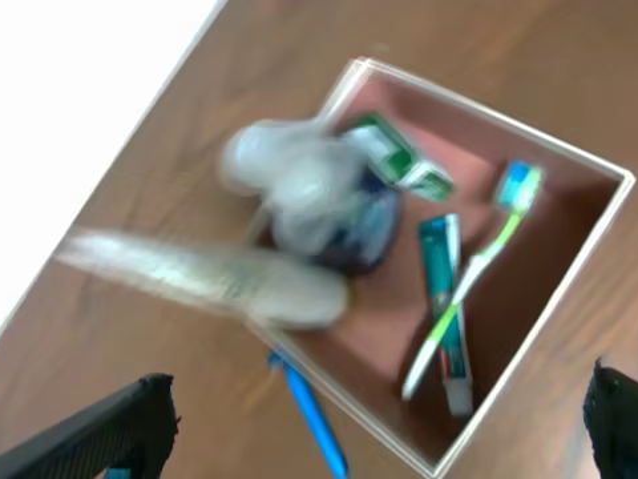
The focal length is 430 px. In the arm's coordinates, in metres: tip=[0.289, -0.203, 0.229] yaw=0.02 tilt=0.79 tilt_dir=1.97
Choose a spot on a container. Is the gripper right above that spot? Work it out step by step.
Container: pixel (378, 338)
Spot straight below the gripper: (487, 370)
Offset right in the picture ≈ -0.084 m
Offset up in the picture ≈ 0.023 m
Picture right, in the arm's axes = (cos(yaw), sin(yaw)) = (cos(0.02), sin(0.02)) = (1.000, 0.020)
Picture up, in the arm's axes = (-sin(yaw), cos(yaw)) = (-0.020, 1.000)
Move = offset right · picture right + offset up · picture up = -0.084 · (1.000, 0.020) + 0.023 · (-0.020, 1.000) = (-0.084, 0.021) m
Target = tip + move = (0.289, -0.203) + (-0.084, 0.021) = (0.205, -0.182) m
Distance to move = √((-0.084)² + 0.021²) = 0.087 m
Lined up (within 0.02 m)? 0.087 ≥ 0.02, so no
